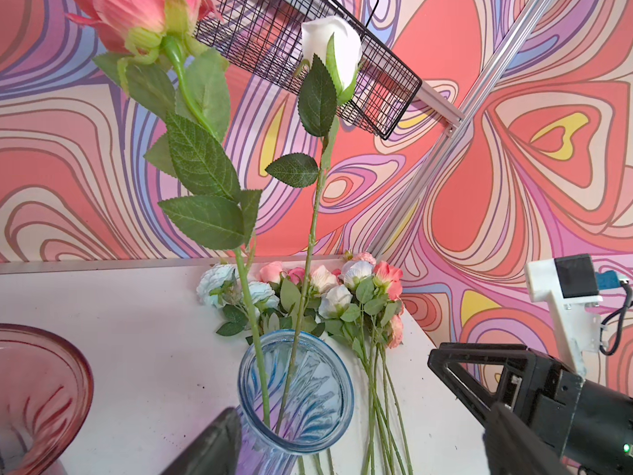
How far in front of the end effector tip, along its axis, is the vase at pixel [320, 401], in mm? 131 millimeters in the pointing direction.
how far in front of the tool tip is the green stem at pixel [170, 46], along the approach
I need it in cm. Roughly 13.2 centimeters.
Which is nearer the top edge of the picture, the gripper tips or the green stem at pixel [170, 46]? The green stem at pixel [170, 46] is closer to the top edge than the gripper tips.
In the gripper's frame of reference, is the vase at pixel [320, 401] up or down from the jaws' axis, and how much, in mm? The gripper's vertical error to the vase at pixel [320, 401], expressed in its own frame, is 152 millimeters down.
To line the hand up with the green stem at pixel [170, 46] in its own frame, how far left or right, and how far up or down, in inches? To line the gripper up with the green stem at pixel [170, 46] in its own frame, it should move 4.0 inches to the left and 4.2 inches up.
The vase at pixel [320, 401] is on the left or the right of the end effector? Left, as far as I can tell.
